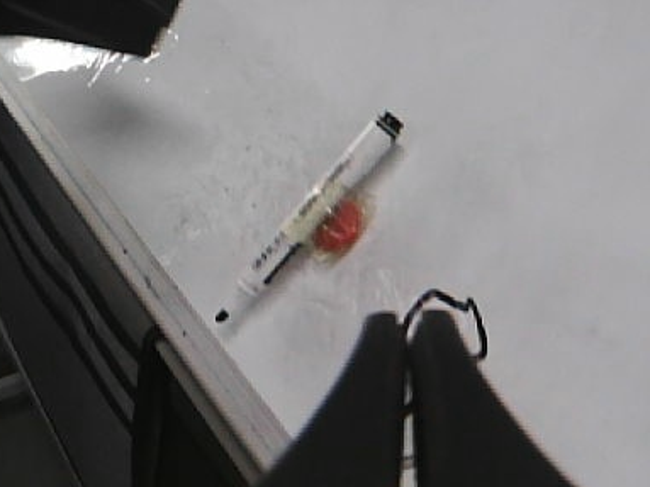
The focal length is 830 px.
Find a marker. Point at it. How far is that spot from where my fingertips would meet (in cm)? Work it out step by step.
Where the fingertips would meet: at (420, 369), depth ≈ 11.7 cm
Marker: at (377, 139), depth ≈ 44.4 cm
Forward = object depth − fingertip depth = 44.4 − 11.7 = 32.7 cm
Right of the fingertips ≈ -2.1 cm
Down from the fingertips ≈ -3.4 cm
Distance = √(forward² + right² + down²) = √(32.7² + (-2.1)² + (-3.4)²) = 32.9 cm
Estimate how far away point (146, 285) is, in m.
0.473
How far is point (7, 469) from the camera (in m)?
1.250
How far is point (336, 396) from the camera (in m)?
0.088
